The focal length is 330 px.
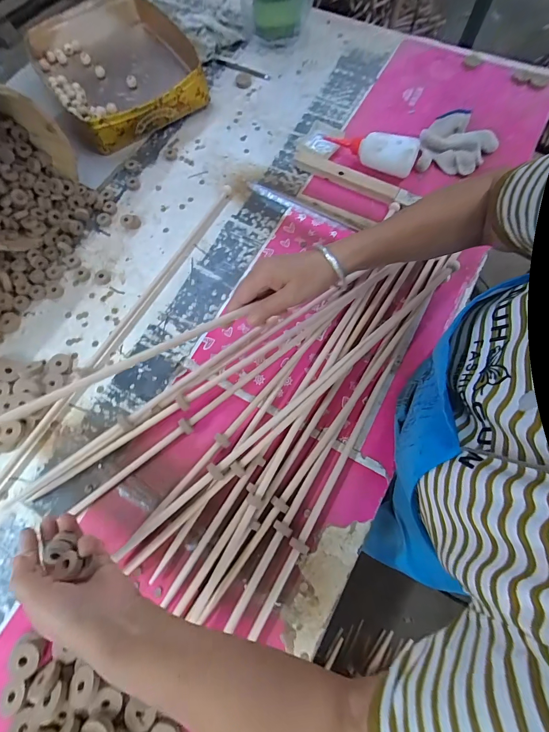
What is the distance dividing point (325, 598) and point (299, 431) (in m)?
0.210

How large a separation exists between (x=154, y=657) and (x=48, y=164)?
75.0 cm

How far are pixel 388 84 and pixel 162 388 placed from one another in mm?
777

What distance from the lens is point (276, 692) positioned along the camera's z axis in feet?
0.832

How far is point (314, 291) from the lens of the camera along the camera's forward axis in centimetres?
37.3

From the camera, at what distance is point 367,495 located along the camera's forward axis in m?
0.455

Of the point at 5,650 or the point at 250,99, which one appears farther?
the point at 250,99

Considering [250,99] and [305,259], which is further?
[250,99]

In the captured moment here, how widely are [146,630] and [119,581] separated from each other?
59 mm

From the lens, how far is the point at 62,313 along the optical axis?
0.566 metres

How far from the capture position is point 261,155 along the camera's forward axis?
65.5cm

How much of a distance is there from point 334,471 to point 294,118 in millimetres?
698

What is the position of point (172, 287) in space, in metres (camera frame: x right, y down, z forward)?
(-0.179, -0.138, 0.577)

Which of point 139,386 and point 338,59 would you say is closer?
point 139,386

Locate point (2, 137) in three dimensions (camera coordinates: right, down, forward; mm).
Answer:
(-464, -390, 561)

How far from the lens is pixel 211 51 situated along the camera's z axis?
0.730 meters

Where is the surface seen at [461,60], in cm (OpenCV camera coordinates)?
(40.3, -65.9, 70.9)

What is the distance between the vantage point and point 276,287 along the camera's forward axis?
15.03 inches

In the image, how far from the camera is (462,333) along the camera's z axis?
0.319m

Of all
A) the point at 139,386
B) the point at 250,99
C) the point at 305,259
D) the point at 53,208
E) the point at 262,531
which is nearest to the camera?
the point at 305,259

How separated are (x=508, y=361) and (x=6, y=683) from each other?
2.057 ft

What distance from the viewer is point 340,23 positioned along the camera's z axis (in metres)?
0.751

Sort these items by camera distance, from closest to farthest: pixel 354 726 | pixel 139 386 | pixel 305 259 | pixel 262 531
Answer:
1. pixel 354 726
2. pixel 305 259
3. pixel 262 531
4. pixel 139 386
